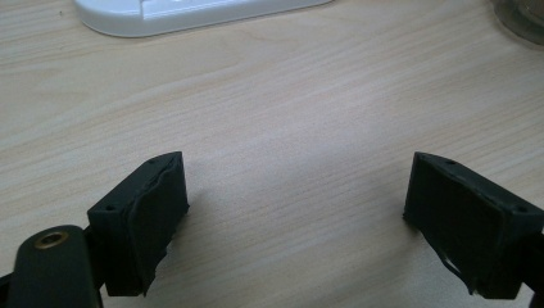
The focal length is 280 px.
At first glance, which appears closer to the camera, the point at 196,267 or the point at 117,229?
the point at 117,229

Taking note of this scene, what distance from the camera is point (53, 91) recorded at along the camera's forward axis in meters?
0.13

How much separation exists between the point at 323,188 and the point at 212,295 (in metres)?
0.06

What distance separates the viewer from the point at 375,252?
97 millimetres

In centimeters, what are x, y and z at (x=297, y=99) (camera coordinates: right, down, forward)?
(1.2, -2.5, 12.8)

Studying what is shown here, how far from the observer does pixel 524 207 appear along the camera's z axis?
5.9 cm

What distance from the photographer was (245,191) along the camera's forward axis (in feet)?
0.35

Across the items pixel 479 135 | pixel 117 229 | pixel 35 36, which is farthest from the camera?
pixel 35 36

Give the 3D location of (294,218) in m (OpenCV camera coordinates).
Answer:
(0.009, 0.024, 0.103)

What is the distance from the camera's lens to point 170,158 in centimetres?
8.6

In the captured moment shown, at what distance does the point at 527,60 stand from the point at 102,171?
0.680ft

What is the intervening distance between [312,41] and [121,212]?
0.406 ft

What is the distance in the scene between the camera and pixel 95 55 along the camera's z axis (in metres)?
0.14

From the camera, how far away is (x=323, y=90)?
131 mm

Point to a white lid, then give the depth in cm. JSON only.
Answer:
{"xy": [193, 13], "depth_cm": 14.3}

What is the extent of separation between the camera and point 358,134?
120mm

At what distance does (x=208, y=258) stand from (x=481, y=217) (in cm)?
8.0

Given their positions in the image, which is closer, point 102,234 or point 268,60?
point 102,234
